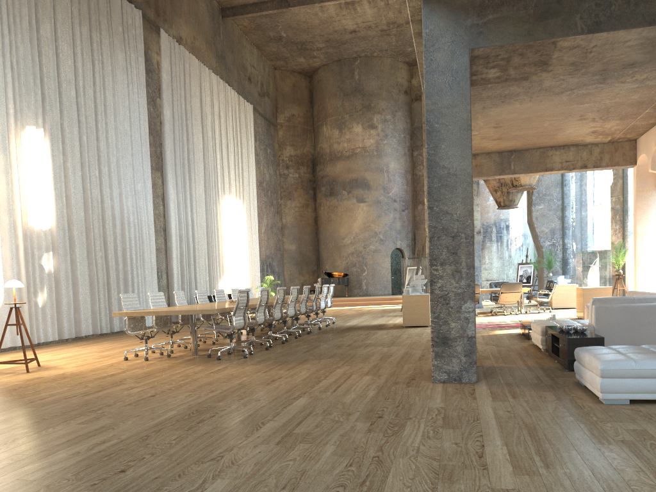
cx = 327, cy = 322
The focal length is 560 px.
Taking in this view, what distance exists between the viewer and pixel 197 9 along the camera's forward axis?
19.3 m

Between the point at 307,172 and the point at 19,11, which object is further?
the point at 307,172

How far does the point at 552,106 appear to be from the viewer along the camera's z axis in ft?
30.9

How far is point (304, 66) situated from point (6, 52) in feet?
61.8

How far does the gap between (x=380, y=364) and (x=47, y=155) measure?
29.4 feet

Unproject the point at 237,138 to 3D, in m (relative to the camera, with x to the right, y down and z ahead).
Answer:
(-3.53, -7.22, 22.07)

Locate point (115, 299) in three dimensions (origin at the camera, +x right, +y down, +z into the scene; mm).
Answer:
(-5260, -561, 13944)

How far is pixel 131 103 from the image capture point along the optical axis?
1488cm

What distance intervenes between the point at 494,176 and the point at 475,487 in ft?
36.6

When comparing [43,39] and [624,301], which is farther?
[43,39]

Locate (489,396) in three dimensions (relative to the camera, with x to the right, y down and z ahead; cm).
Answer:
(144, 66, 502)

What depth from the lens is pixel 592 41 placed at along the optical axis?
5369mm

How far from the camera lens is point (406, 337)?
10.4m

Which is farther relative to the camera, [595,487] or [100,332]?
[100,332]

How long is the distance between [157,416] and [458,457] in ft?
8.61

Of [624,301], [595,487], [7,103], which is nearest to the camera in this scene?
[595,487]

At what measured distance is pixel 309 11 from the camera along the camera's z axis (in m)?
21.8

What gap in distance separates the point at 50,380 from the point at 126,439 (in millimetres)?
3547

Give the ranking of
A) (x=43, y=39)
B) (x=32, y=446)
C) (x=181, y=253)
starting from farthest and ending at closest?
(x=181, y=253) > (x=43, y=39) > (x=32, y=446)

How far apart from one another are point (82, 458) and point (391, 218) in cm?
2461

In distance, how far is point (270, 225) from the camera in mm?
26337

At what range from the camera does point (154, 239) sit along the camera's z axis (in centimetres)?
1586

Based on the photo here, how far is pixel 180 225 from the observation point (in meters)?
17.3
